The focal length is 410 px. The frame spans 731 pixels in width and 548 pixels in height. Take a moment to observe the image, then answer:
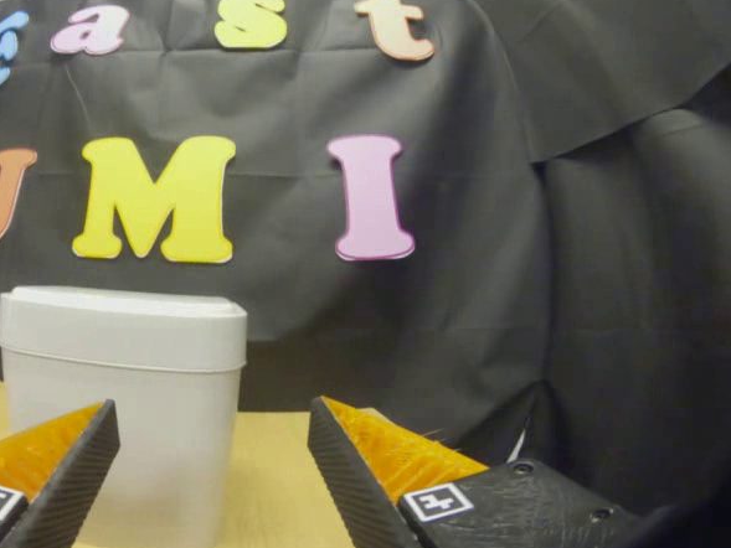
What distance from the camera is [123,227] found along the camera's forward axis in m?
0.676

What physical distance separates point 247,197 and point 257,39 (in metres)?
0.483

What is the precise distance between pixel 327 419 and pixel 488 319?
0.758 meters

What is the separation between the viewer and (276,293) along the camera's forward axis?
0.745m

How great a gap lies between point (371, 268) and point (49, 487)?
73.5cm

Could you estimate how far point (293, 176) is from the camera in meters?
0.779

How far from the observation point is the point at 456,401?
84.4 cm

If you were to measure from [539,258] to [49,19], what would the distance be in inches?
59.66

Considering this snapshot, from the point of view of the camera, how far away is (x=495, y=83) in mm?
843

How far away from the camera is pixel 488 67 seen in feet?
2.777

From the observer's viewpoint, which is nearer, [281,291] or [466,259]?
[281,291]

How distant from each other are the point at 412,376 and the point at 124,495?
685 millimetres

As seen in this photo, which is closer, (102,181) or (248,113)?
(102,181)

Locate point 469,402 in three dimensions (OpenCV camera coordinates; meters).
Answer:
(0.261, 0.328, 0.848)

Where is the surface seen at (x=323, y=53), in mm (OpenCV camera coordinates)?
(-59, -591, 812)

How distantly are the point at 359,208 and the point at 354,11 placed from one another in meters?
0.629

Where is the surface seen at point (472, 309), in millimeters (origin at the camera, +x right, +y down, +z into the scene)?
(239, 89, 842)

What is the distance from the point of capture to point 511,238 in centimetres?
84.6

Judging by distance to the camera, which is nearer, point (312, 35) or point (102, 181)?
point (102, 181)

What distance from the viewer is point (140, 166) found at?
690 mm

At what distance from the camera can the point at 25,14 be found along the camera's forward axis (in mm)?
597
